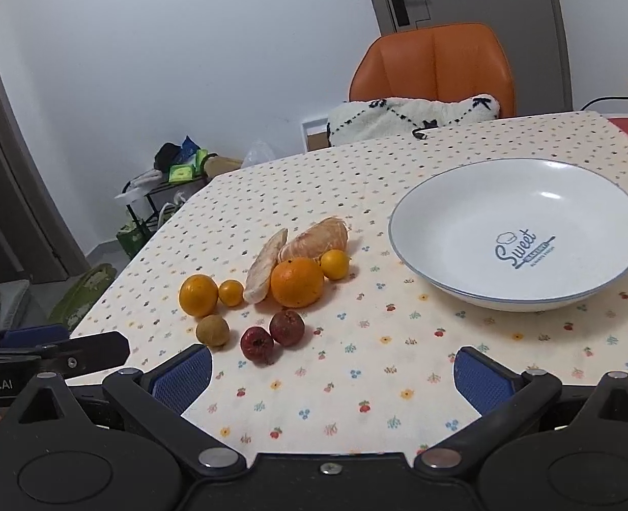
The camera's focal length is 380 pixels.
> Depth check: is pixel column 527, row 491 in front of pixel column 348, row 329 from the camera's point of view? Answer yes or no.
Yes.
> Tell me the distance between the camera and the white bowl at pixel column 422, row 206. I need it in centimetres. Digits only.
32.1
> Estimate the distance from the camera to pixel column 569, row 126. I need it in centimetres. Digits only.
44.9
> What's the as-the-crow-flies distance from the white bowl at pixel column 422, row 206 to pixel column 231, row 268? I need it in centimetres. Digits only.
20.1
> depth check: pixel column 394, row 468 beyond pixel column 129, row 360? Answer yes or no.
No.
